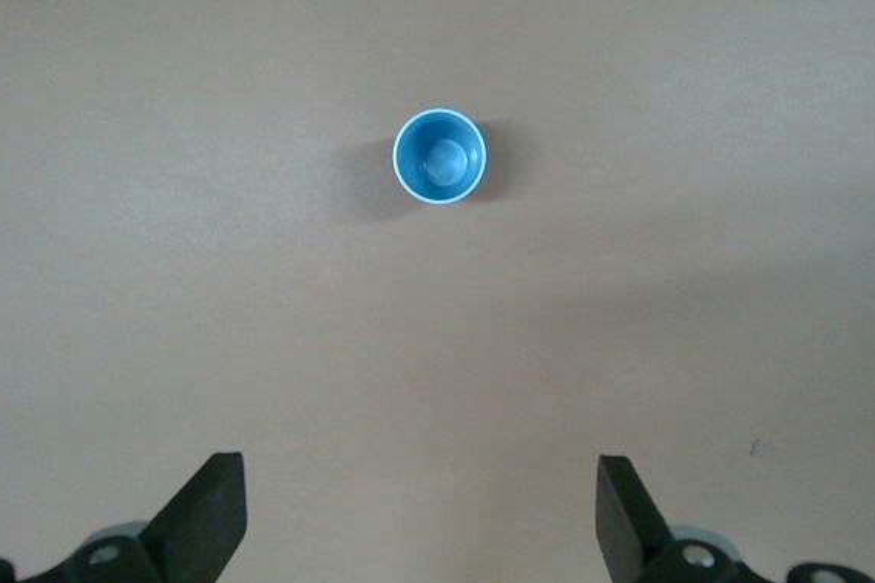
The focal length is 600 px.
The blue cup lies at roughly 59 centimetres from the camera.
For the blue cup, the width is 8 centimetres.
